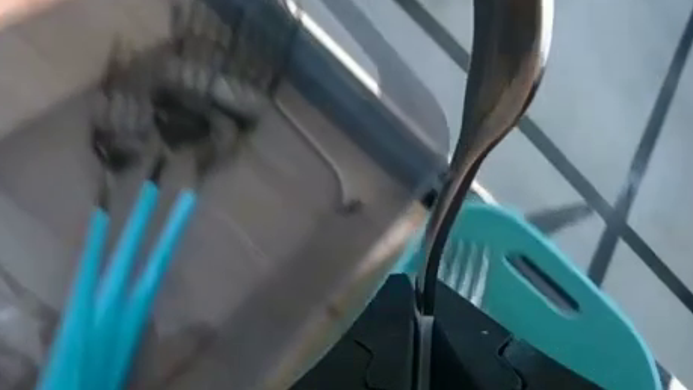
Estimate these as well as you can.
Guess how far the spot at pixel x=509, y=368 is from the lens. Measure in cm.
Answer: Roughly 6 cm.
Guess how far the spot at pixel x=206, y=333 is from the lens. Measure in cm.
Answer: Roughly 22 cm.
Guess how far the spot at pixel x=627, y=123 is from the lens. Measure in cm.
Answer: Roughly 178 cm.
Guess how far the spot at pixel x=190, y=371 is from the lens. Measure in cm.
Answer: Roughly 21 cm.
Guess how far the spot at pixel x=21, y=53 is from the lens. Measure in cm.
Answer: Roughly 22 cm.
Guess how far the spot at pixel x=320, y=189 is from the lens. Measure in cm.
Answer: Roughly 26 cm.
